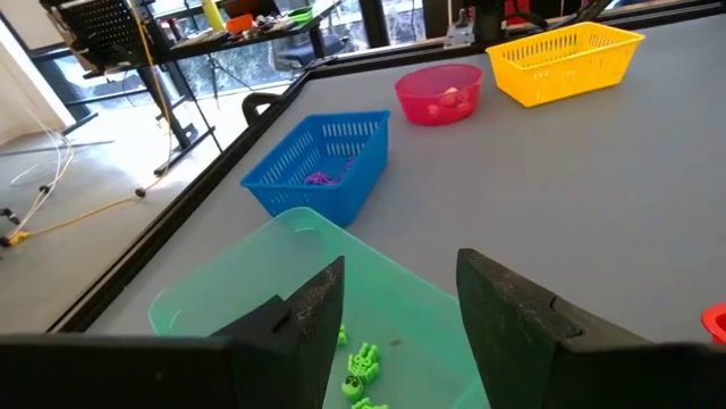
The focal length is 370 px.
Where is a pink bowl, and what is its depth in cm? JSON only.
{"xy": [447, 81], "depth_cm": 53.8}
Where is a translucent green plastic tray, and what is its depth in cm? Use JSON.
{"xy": [402, 317], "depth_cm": 24.4}
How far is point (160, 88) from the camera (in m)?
2.604
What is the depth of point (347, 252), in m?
0.253
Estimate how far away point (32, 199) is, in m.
2.690
